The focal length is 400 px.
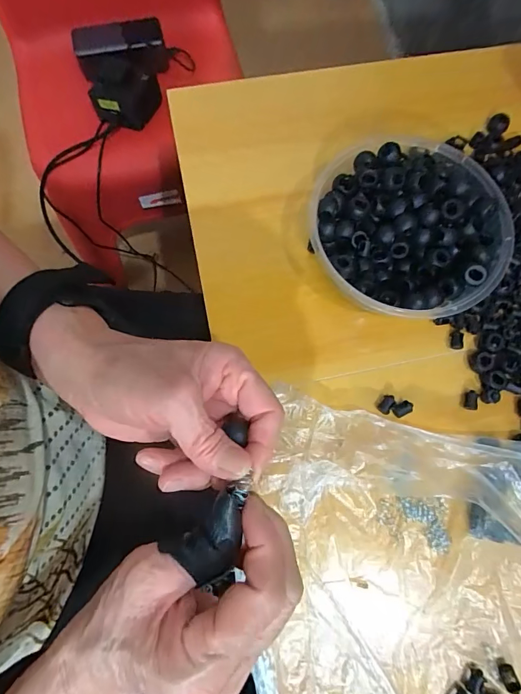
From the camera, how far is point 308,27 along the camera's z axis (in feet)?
3.546

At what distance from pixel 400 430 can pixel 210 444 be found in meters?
0.153

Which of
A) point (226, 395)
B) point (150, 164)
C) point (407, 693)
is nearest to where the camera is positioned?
point (226, 395)

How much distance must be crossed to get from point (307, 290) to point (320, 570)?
0.673 ft

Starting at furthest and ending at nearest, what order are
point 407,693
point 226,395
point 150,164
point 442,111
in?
point 150,164 > point 442,111 > point 407,693 > point 226,395

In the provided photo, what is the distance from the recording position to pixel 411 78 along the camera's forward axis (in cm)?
35.9

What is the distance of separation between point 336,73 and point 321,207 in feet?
0.590

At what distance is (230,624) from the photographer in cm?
16.2

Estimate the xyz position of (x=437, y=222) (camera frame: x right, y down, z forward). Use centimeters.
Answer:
(13.0, -9.2, 29.0)

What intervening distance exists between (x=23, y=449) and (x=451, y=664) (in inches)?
12.11

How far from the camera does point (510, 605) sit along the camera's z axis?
0.894 feet

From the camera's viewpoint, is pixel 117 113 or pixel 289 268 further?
pixel 117 113

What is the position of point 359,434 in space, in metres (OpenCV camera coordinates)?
(0.072, 0.063, 0.290)

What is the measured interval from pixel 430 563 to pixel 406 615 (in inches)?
1.46

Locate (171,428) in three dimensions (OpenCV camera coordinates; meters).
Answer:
(-0.042, 0.039, 0.192)

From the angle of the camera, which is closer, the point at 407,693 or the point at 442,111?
the point at 407,693

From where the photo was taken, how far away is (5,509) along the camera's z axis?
0.760 feet

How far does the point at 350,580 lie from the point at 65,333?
0.787ft

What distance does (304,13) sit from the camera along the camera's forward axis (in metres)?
1.056

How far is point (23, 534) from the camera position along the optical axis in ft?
0.795

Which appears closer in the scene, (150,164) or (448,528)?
(448,528)

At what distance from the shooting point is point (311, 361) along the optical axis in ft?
1.027

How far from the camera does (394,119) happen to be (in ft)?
1.196
